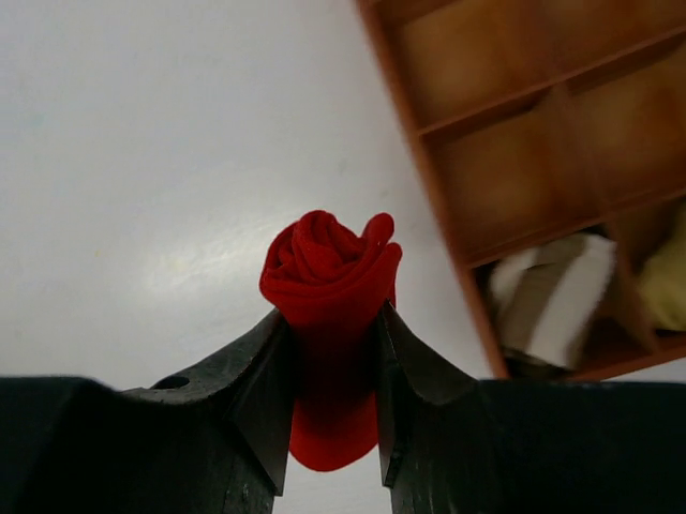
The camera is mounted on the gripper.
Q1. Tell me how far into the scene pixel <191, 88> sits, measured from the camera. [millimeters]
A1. I'd estimate 314 millimeters.

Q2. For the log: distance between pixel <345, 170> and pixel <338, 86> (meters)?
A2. Straight line: 0.06 meters.

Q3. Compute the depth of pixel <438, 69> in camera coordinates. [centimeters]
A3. The depth is 28 centimeters.

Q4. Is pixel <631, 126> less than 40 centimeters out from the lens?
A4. Yes.

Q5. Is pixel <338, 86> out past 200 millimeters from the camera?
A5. Yes.

